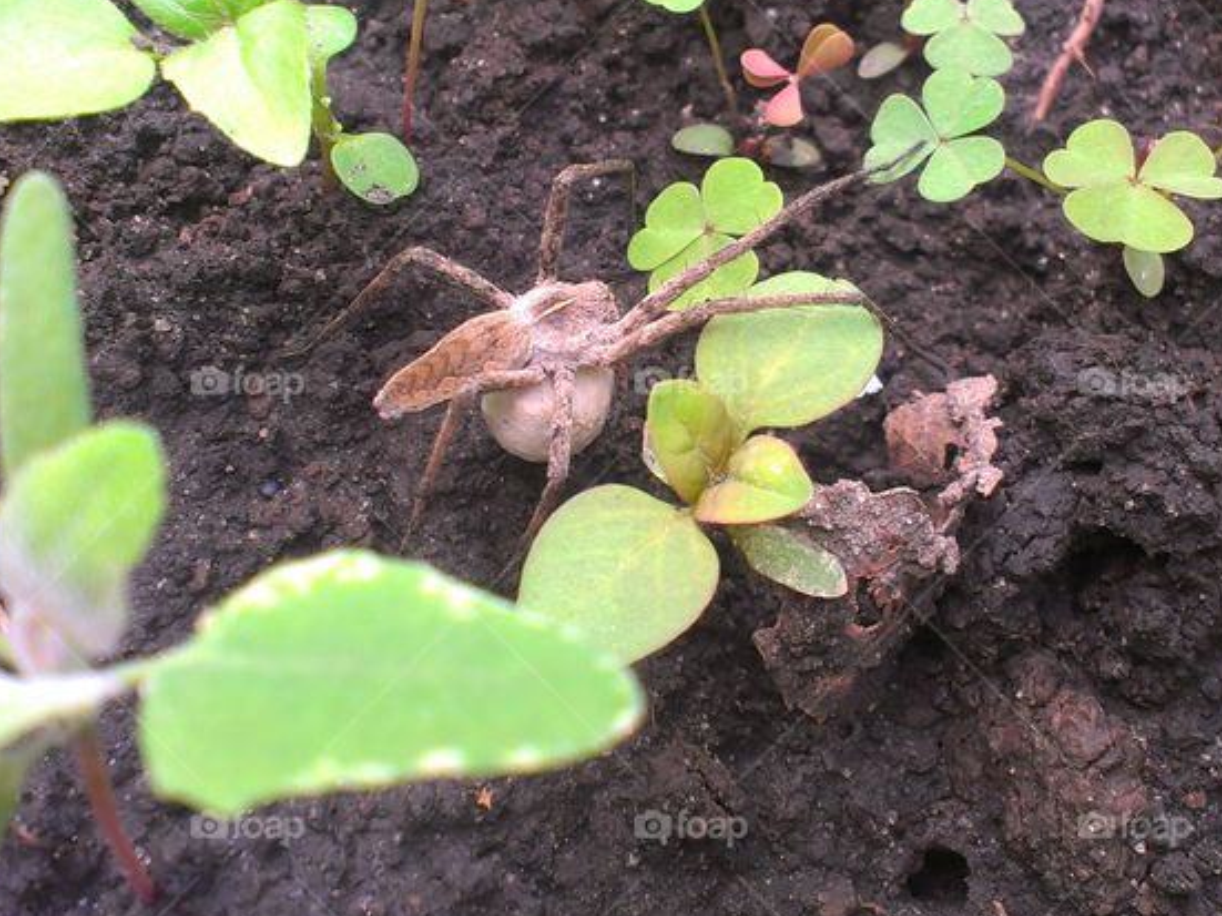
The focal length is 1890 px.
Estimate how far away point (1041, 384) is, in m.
0.107
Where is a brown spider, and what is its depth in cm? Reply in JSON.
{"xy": [557, 342], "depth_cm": 10.0}
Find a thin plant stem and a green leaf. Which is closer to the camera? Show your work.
Thin plant stem: pixel (418, 25), depth ~ 11.0 cm
Green leaf: pixel (371, 688), depth ~ 6.5 cm
Compare the depths: 6.5 < 11.0
Closer to the camera: green leaf
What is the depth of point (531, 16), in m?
0.119
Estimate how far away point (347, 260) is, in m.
0.108
